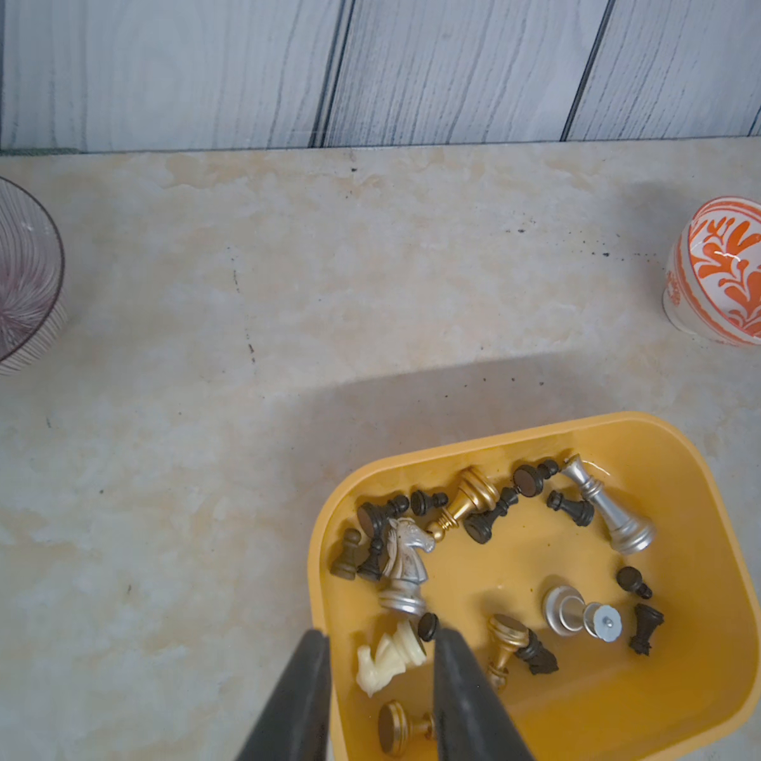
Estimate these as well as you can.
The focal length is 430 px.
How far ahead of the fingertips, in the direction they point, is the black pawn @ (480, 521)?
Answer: 5.7 inches
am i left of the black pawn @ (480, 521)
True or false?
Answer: true
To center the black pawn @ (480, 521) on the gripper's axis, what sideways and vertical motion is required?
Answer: right: 2.8 inches and down: 3.9 inches
